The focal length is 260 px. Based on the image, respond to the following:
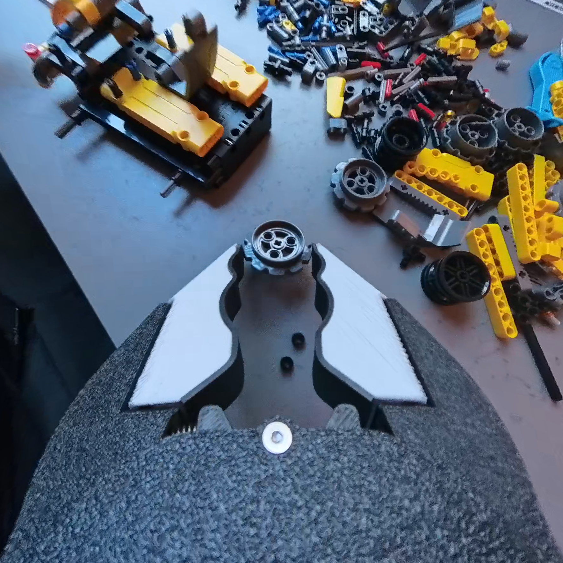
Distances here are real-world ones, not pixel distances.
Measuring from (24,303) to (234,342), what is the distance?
250 mm

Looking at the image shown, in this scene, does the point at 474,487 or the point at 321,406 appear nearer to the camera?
the point at 474,487

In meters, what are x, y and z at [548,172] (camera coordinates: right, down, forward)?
(0.196, -0.081, 0.189)

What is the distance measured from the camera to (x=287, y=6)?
0.21 metres

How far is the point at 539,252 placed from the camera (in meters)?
0.17

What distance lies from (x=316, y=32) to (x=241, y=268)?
0.23 metres

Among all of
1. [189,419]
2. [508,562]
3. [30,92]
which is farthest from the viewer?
[30,92]

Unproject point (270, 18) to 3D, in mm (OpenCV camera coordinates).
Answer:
(-9, -218, 206)

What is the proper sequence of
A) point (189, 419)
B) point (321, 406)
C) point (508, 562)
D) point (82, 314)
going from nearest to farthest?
point (508, 562) → point (189, 419) → point (321, 406) → point (82, 314)

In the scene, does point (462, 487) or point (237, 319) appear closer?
point (462, 487)

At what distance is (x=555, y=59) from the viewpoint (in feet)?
0.70

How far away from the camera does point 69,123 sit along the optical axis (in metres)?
0.16

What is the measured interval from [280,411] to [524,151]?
0.820ft

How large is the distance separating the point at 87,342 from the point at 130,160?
0.519ft

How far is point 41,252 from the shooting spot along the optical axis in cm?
23.8

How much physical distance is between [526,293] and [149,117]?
258 millimetres

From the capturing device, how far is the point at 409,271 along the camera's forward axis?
0.17 metres

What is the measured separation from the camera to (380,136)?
0.19 meters

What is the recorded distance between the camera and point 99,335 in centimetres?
22.6

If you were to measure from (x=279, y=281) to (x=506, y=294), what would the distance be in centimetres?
14.7

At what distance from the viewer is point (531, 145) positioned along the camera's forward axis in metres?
0.19

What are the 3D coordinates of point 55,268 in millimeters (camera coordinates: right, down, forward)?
(-212, -12, 237)

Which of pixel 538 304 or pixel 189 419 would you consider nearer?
pixel 189 419
